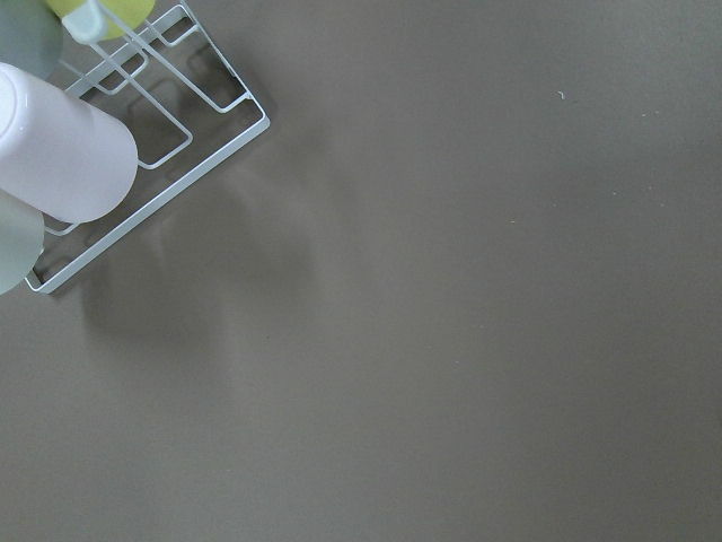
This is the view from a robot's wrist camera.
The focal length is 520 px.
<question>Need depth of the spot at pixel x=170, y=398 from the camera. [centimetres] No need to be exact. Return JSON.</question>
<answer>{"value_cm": 40}</answer>
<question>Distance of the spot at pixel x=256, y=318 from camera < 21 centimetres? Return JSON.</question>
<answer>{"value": false}</answer>
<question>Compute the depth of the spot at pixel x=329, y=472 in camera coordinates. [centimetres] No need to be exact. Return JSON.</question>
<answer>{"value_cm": 37}</answer>
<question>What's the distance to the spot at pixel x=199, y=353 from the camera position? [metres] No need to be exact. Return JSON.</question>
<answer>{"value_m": 0.40}</answer>
